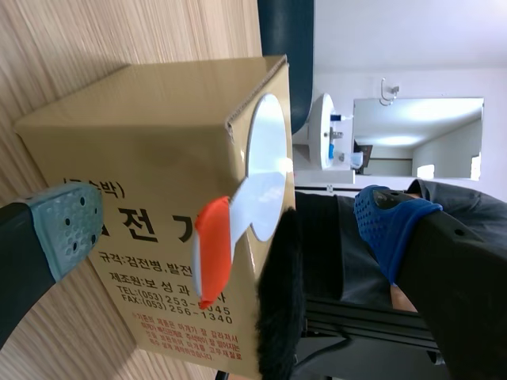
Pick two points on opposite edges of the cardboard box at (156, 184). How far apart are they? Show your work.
Physical size ≈ 19.3 cm
Edges: (150, 65), (165, 354)
Size in the image = sqrt((165 - 150)^2 + (354 - 65)^2) = 289 px
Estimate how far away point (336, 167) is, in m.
2.583
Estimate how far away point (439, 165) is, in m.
2.744
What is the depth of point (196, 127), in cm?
10.5
